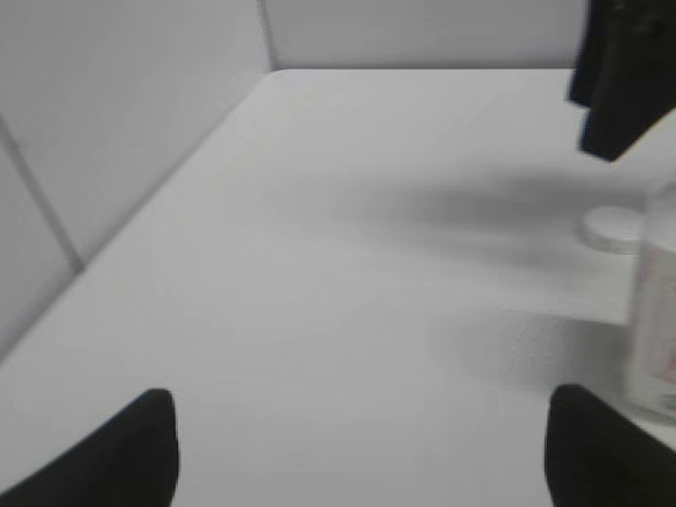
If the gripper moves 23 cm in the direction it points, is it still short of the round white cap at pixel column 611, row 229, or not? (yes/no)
yes

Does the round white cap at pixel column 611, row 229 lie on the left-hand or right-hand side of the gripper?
right

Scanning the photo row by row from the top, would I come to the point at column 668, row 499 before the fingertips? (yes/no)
no

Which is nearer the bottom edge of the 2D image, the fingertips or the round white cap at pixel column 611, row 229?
the fingertips

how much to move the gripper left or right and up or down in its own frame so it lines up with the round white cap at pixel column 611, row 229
right by 19.1 cm, down by 5.7 cm

